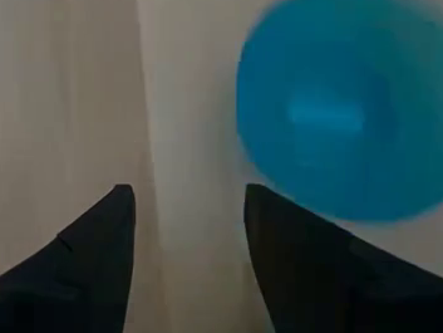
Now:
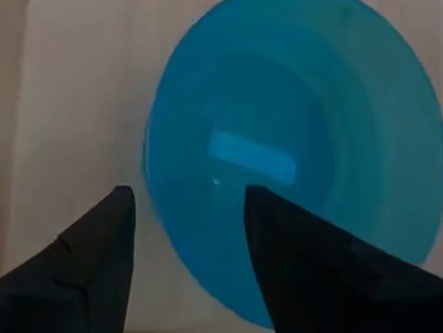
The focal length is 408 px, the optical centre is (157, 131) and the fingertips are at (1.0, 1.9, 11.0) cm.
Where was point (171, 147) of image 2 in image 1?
[258, 128]
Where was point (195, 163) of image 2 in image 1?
[282, 135]
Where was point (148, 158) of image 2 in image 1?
[243, 138]
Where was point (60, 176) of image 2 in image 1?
[186, 162]
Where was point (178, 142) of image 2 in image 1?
[262, 124]
